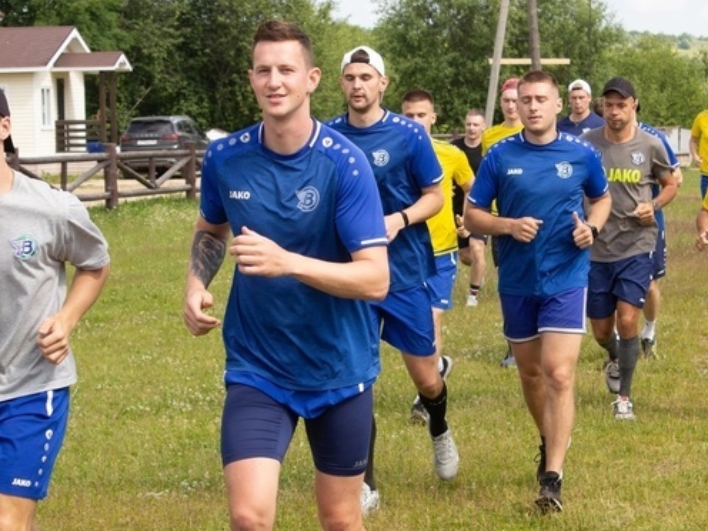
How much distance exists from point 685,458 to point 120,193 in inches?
909

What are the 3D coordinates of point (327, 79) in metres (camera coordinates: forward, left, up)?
(69.67, 1.15, 8.17)

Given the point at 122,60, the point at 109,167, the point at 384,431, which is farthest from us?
the point at 122,60

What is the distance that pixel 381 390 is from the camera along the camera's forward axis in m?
12.5

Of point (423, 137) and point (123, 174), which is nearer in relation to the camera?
point (423, 137)

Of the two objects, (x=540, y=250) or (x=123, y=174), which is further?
(x=123, y=174)

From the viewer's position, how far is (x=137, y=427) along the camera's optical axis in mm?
11018

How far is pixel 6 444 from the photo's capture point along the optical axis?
17.7ft

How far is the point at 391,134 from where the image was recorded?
846 centimetres

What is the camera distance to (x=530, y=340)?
8.86m

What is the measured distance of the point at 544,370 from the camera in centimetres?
859

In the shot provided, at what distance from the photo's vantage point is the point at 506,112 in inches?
595

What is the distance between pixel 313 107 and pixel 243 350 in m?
61.6

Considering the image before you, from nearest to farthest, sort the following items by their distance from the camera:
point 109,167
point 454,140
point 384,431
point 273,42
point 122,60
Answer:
point 273,42 < point 384,431 < point 454,140 < point 109,167 < point 122,60

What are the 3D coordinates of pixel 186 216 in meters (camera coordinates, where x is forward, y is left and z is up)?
(30.25, 3.19, 0.94)

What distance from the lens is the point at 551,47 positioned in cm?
7607

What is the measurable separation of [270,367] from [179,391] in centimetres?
705

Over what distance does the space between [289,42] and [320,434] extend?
4.46 ft

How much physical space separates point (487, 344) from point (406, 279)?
6.35 metres

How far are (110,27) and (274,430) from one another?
197 feet

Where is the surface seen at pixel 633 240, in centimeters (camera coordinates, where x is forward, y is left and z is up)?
(1131, -200, 18)

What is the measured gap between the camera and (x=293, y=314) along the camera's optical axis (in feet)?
17.7

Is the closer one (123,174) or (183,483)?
(183,483)
